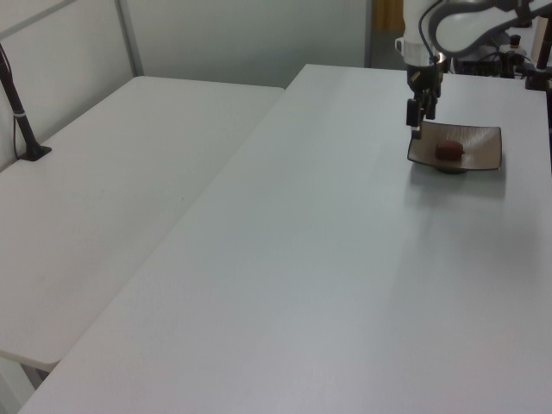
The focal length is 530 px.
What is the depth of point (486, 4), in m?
0.889
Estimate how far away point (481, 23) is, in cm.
90.3
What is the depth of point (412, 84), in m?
1.127
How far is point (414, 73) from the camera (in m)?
1.109
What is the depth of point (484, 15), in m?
0.896
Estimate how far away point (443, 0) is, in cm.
100.6
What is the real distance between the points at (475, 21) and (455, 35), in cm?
3.9
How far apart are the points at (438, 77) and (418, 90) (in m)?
0.047
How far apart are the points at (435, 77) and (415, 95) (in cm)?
5.6
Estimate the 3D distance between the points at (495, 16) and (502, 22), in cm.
1.6
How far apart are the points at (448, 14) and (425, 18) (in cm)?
10.5
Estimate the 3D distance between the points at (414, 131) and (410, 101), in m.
0.079
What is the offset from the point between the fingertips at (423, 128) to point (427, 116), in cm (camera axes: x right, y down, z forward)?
1.6, -3.1, 2.8
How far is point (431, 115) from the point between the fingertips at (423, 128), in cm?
4.5
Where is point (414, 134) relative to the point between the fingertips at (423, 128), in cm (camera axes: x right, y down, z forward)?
-3.3, 2.2, -4.1
